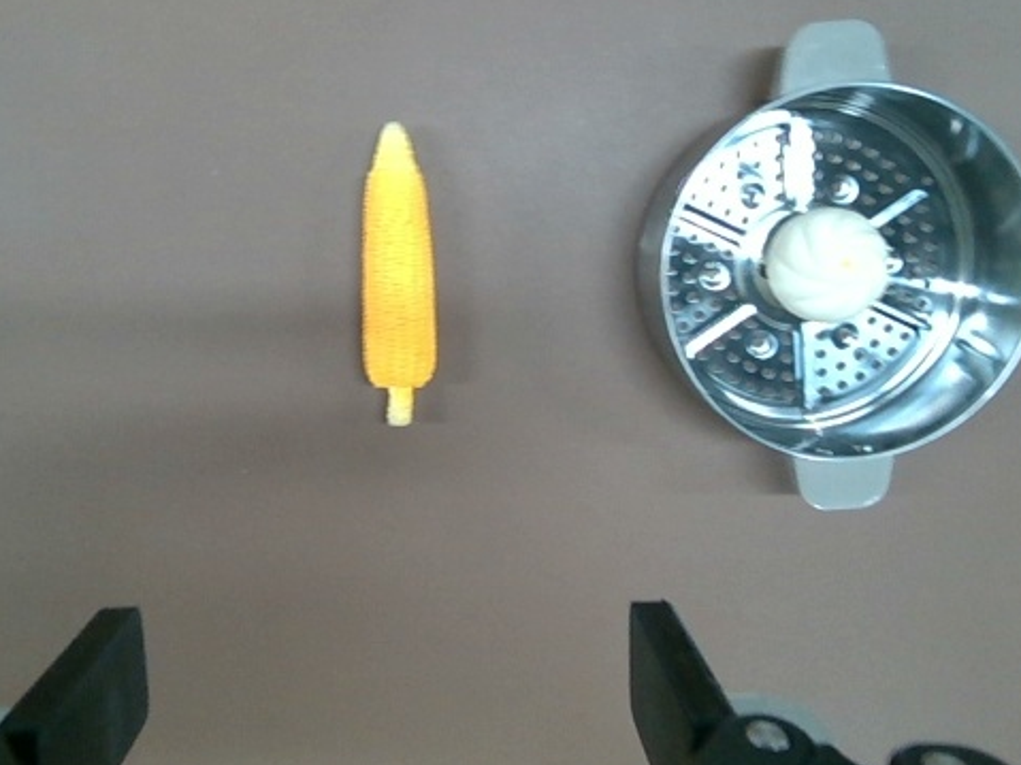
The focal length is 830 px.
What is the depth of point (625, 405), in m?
0.60
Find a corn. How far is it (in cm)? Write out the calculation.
Pixel: (399, 250)
Edge pixels: (399, 124), (399, 425)
Size in the image = 425 - 124 = 301 px
True size ≈ 20.6 cm
Distance from the camera = focal length · true size / size in the image = 830 · 20.6 / 301 = 56.8 cm
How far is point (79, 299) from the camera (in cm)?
60.0
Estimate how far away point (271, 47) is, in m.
0.57
